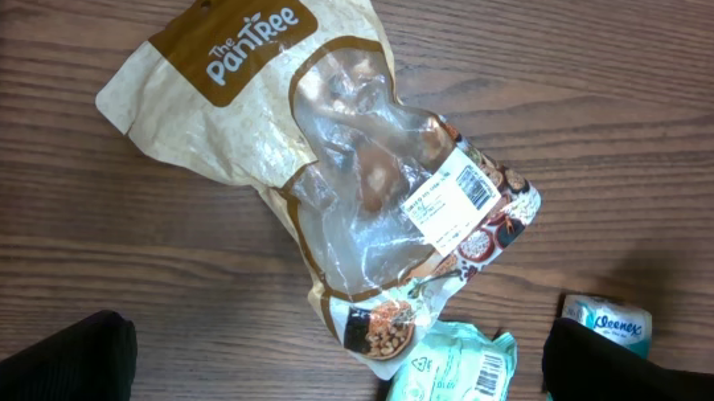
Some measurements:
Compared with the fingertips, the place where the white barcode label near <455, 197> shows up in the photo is higher.
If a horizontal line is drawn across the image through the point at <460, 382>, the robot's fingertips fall above it.
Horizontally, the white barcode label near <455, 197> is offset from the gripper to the right.
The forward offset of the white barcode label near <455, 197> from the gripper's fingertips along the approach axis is 13.5 centimetres.
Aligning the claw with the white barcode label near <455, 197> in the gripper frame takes 6.5 centimetres to the right and 3.6 centimetres down.
